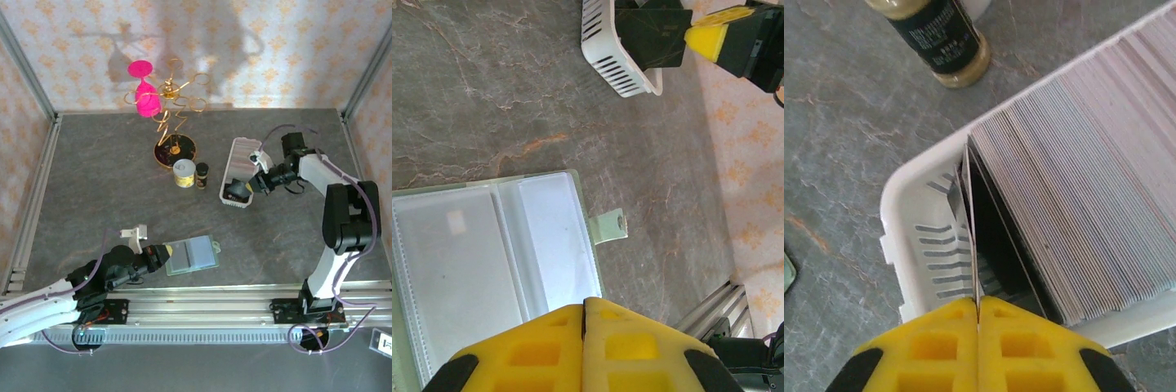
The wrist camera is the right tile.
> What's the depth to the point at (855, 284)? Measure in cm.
20.9 cm
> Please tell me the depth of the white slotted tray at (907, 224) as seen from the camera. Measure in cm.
16.2 cm
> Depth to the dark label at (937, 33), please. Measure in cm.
16.1 cm
